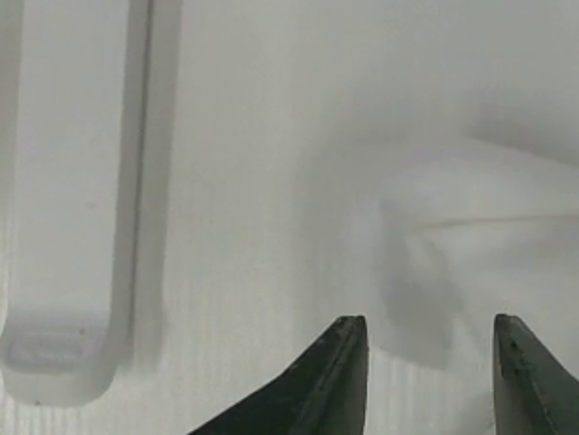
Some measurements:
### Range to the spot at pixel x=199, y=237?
23.8 centimeters.

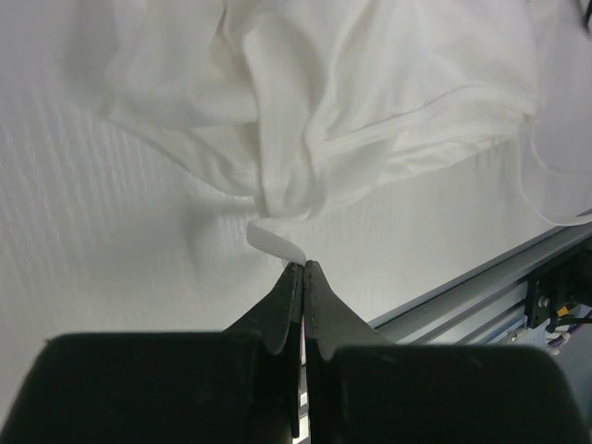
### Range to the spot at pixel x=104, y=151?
14.3 centimeters.

